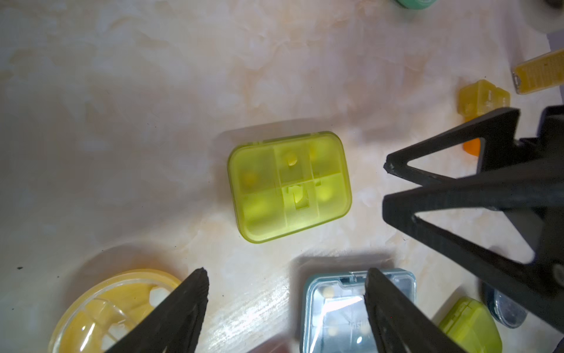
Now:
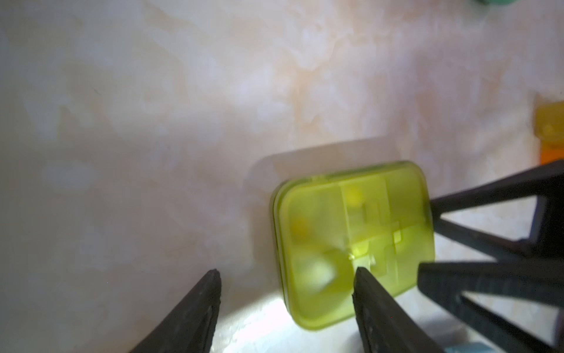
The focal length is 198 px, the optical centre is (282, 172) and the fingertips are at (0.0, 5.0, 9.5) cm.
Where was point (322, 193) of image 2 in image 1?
[260, 153]
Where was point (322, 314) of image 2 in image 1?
[264, 232]
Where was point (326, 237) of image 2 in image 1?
[264, 182]
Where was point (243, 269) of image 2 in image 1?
[210, 207]
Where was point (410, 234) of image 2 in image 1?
[327, 181]
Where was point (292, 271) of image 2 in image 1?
[241, 203]
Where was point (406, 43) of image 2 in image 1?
[336, 44]
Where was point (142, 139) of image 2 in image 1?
[138, 121]
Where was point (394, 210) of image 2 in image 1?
[315, 165]
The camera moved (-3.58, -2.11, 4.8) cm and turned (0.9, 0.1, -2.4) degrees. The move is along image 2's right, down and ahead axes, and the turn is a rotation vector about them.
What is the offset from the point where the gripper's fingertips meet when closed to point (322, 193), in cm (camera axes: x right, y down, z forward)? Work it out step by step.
In image 1: (260, 153)
Lens distortion: small
Corrected for the turn = (260, 153) rotated by (-0.9, -0.1, 2.4) degrees = (260, 155)
Parallax in x = 260 - 322 = -62 px
Pixels from centre = 260 - 282 = -22 px
Depth = (focal length · move right - pixels from centre · move ahead) / parallax = (198 · (-3.58) - (-22) · 4.8) / (-62) = (-708.84 - (-105.6)) / (-62) = -603.24 / (-62) = 9.7 cm
Right of the camera = (x - centre x) · depth / focal length = (322 - 282) · 9.7 / 198 = 2.0 cm
Down from the camera = (y - centre y) · depth / focal length = (193 - 172) · 9.7 / 198 = 1.0 cm
From the fingertips = (right, down, depth) - fingertips = (2.0, 1.0, 9.7) - (0.0, 5.0, 9.5) = (2.0, -4.0, 0.2) cm
Would closing now pinch that exact spot? no
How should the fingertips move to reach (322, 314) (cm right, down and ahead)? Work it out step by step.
In image 1: (264, 232)
Lens distortion: small
Corrected for the turn = (264, 232) rotated by (-0.9, -0.1, 2.4) degrees = (261, 235)
Parallax in y = 235 - 314 = -79 px
Pixels from centre = 235 - 172 = 63 px
Depth = (focal length · move down - pixels from centre · move ahead) / parallax = (198 · (-2.11) - 63 · 4.8) / (-79) = (-417.78 - 302.4) / (-79) = -720.18 / (-79) = 9.1 cm
Right of the camera ≈ 1.9 cm
Down from the camera ≈ 6.1 cm
From the fingertips = (right, down, depth) - fingertips = (1.9, 6.1, 9.1) - (0.0, 5.0, 9.5) = (1.9, 1.1, -0.4) cm
Would closing now pinch that exact spot? yes
